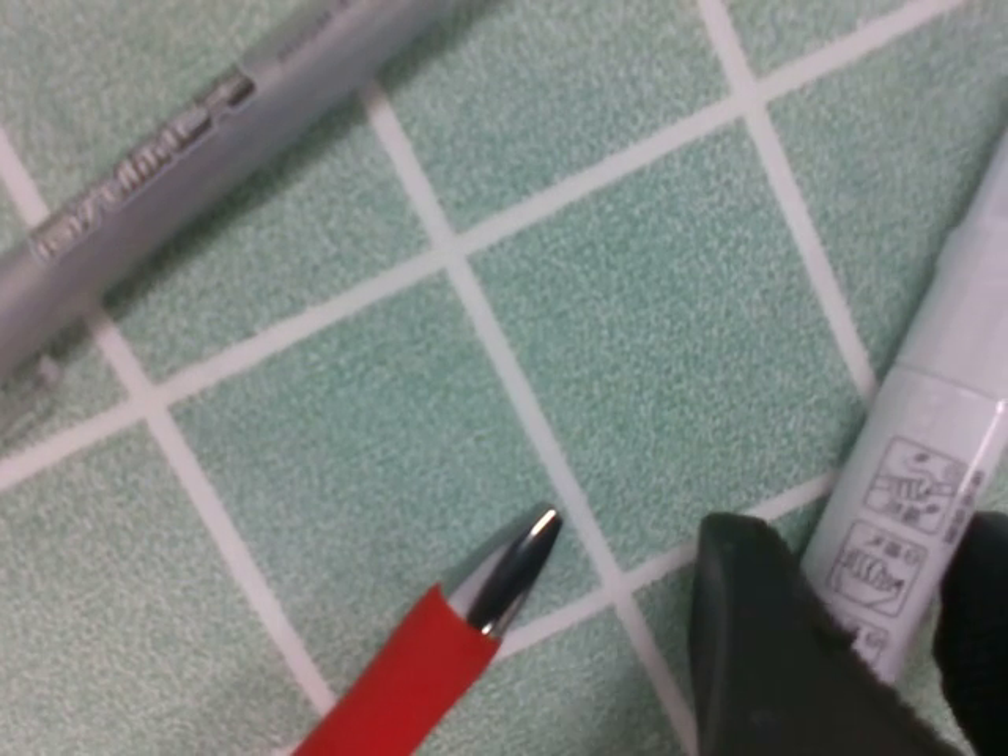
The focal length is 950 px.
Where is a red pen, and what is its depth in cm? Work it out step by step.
Location: (426, 662)
Edge pixels: (405, 617), (479, 676)
Apparent size = √((479 - 405)² + (676 - 617)²) = 95 px
Actual size ≈ 1.1 cm
Distance from the camera = focal length · actual size / apparent size = 950 · 1.1 / 95 = 11.0 cm
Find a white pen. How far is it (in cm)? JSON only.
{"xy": [922, 457], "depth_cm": 10.9}
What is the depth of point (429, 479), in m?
0.11
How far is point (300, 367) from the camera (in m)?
0.11
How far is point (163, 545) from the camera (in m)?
0.11
